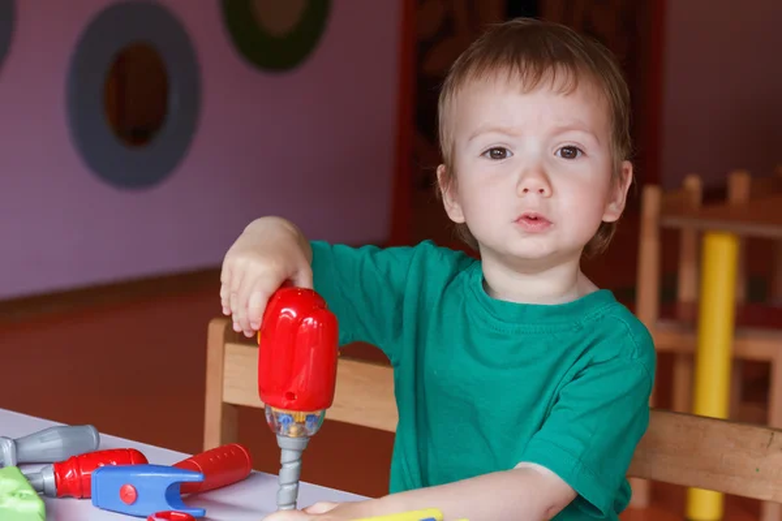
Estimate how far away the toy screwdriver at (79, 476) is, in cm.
126.3
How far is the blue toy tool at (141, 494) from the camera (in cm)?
124.0
